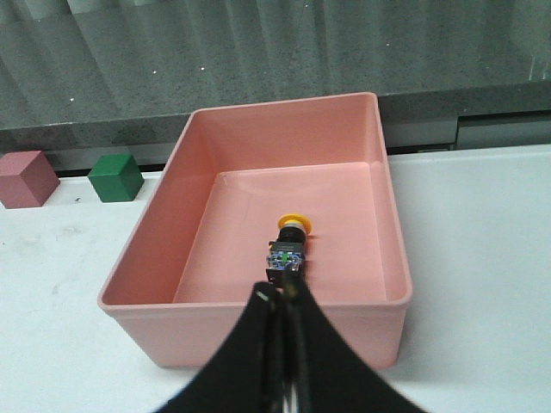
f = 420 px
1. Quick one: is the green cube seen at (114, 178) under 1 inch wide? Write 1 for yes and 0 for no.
0
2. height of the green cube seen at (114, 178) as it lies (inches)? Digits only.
2.0
